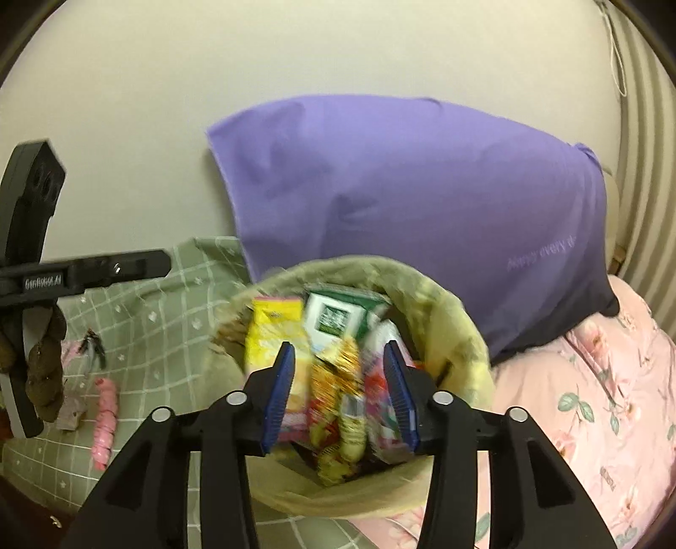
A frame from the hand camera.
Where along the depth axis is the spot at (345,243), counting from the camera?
12.0 inches
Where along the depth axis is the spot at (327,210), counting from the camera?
11.5 inches
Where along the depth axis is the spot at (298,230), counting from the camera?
11.8 inches
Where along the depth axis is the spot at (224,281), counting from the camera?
14.6 inches
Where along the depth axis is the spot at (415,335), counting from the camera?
8.8 inches
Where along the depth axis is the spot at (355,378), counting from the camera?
7.1 inches
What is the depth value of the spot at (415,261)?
13.1 inches
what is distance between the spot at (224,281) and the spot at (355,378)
10.8 inches
